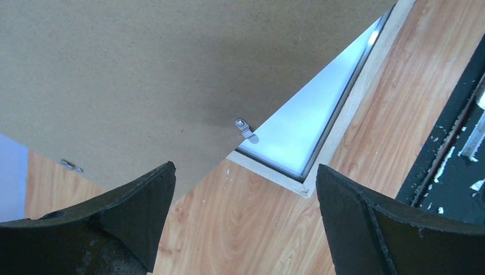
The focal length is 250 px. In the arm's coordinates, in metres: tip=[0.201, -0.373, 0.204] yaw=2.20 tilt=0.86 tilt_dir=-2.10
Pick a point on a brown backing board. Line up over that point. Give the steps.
Brown backing board: at (134, 77)
Where the gripper would land: (303, 139)
Gap right in the picture: about -0.078 m
Gap up in the picture: about 0.056 m
Picture right, in the arm's axes = (cos(yaw), sin(yaw)) = (cos(2.20), sin(2.20)) = (-0.589, 0.808)
Picture up, in the arm's axes = (-sin(yaw), cos(yaw)) = (-0.808, -0.589)
Move = gap right * picture right + gap up * picture up = -0.078 * (-0.589, 0.808) + 0.056 * (-0.808, -0.589) = (0.001, -0.096) m
Target = tip + move = (0.201, -0.373) + (0.001, -0.096) = (0.202, -0.469) m
Distance to move = sqrt(0.001^2 + (-0.096)^2) = 0.096 m
Lined up already (within 0.02 m)? 0.096 >= 0.02, so no
